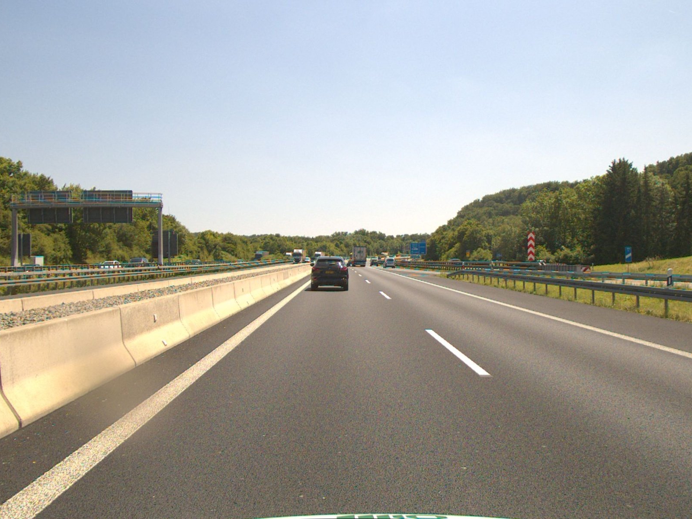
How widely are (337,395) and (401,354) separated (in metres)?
3.55

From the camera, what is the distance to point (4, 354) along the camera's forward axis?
628cm

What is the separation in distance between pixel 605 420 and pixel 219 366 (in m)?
5.28

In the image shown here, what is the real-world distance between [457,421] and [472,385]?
1884 millimetres

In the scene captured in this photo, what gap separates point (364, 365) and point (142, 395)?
3.46m

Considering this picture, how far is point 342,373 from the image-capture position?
9.42 m

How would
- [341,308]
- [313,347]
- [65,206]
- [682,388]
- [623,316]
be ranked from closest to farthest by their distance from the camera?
[682,388] → [313,347] → [623,316] → [341,308] → [65,206]

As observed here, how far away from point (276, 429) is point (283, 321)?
10.7 m

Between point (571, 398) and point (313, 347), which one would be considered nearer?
point (571, 398)

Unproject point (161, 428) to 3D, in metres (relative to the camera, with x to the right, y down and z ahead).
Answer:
(-1.64, 1.44, 6.28)

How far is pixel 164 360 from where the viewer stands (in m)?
10.4

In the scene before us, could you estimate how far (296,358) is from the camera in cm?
1063

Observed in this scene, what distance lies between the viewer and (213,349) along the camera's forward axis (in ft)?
38.3

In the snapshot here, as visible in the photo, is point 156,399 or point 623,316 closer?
point 156,399

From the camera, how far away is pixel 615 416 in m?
6.85

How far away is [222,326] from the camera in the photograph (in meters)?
15.3

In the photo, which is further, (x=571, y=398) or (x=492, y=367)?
(x=492, y=367)

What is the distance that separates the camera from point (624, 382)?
8.76 metres

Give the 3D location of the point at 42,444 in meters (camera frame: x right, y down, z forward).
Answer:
(-2.49, 1.44, 5.76)

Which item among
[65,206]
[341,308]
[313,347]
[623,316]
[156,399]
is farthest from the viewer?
[65,206]

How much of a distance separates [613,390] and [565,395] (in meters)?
0.73

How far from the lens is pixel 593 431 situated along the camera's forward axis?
6250mm

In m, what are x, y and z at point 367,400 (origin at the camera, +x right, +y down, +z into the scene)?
(0.23, 1.43, 7.45)
